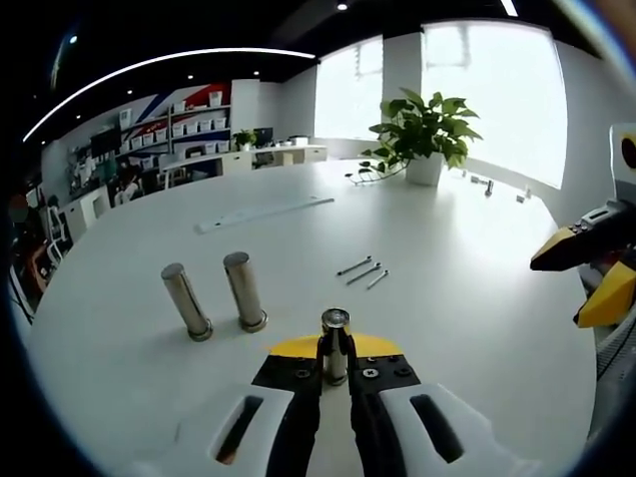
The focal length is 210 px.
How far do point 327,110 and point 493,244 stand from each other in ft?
13.682

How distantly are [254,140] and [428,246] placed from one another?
3.346 meters

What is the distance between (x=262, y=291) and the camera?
20.5cm

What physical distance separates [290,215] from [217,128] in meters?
5.165

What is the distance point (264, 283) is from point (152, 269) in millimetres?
176

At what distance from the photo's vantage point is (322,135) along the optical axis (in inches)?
155.04

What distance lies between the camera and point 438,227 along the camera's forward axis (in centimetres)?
34.5

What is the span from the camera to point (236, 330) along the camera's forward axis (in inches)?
6.23

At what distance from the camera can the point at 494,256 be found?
25.4cm

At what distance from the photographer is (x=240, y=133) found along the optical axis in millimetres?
2879

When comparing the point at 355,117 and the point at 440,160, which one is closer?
the point at 440,160

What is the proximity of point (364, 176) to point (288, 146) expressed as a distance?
2.892m

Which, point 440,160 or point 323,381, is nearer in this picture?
point 323,381

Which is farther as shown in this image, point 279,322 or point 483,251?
point 483,251

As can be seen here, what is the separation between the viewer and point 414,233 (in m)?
0.323

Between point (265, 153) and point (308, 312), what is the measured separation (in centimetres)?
448.8

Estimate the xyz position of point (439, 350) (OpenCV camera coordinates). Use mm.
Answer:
(96, 90, 132)

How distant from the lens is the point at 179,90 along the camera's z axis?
3.397m

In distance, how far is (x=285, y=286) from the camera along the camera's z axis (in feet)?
0.697

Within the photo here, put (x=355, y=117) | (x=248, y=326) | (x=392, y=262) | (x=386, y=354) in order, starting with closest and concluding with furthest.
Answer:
(x=386, y=354)
(x=248, y=326)
(x=392, y=262)
(x=355, y=117)

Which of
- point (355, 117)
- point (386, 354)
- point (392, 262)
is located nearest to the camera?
point (386, 354)

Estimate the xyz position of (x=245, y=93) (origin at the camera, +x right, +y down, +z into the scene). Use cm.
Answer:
(-189.0, -367.1, 425.0)

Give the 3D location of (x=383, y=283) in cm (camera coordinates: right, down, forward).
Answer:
(6.9, 4.7, 21.5)
